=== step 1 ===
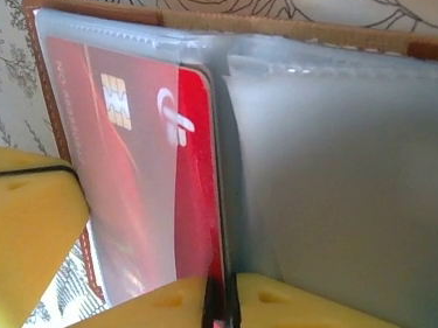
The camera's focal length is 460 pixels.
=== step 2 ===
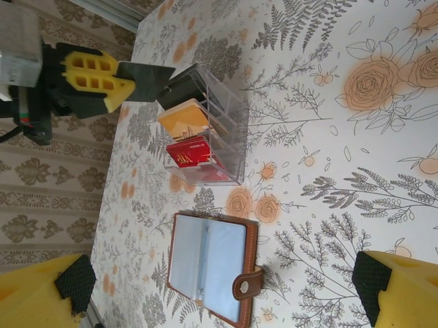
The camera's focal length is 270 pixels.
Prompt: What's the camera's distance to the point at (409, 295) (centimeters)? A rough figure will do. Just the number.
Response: 7

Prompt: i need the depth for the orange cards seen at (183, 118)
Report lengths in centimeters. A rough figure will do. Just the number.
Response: 31

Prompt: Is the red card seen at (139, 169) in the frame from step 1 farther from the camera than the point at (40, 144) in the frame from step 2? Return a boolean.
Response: False

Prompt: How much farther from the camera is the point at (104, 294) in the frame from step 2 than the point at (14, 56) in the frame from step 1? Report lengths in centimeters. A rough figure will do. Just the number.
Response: 41

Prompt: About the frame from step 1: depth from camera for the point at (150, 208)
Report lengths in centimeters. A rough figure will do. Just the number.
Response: 11

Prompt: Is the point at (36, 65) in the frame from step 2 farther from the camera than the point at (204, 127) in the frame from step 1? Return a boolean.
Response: True

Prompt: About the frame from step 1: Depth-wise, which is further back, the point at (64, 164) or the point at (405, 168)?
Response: point at (64, 164)

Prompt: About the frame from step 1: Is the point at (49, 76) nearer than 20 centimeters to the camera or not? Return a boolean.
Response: True

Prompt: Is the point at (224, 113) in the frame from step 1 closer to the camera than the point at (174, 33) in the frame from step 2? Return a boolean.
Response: True

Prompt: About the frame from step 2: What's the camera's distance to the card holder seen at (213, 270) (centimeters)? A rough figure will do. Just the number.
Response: 30

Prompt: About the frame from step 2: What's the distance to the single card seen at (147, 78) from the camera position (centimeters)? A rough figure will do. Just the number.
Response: 27

